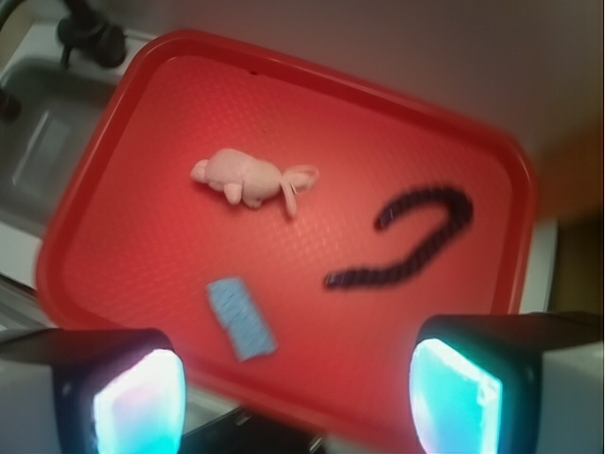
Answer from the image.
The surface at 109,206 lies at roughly 28.6 centimeters from the camera.
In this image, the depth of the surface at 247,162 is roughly 26.0 centimeters.
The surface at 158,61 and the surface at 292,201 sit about 20.9 centimeters from each other.
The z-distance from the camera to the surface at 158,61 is 31.1 centimeters.
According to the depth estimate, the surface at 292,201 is 26.5 centimeters from the camera.
